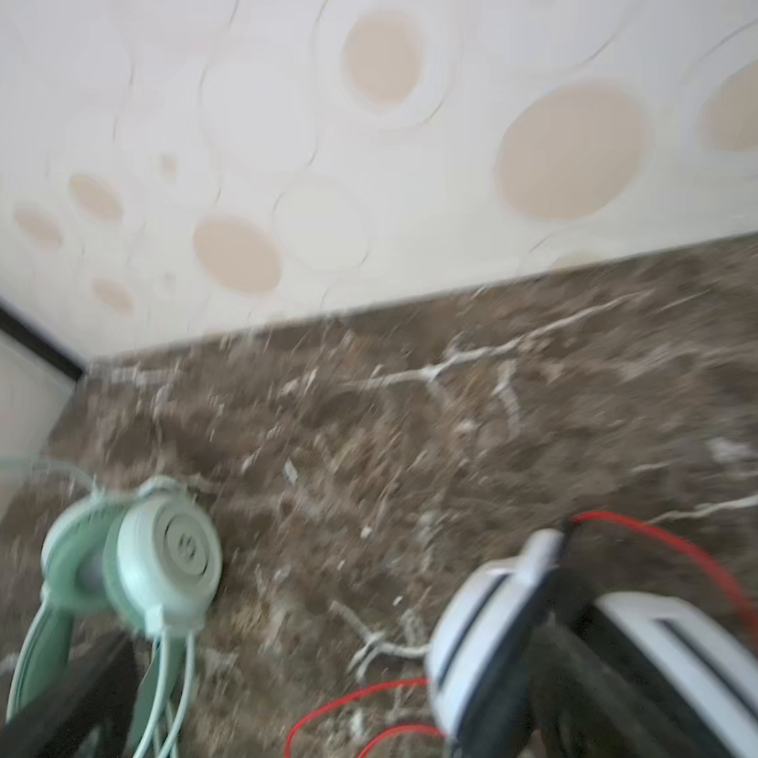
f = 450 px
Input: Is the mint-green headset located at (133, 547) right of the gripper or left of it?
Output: left
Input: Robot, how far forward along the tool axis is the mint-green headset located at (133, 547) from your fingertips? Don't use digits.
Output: eight inches
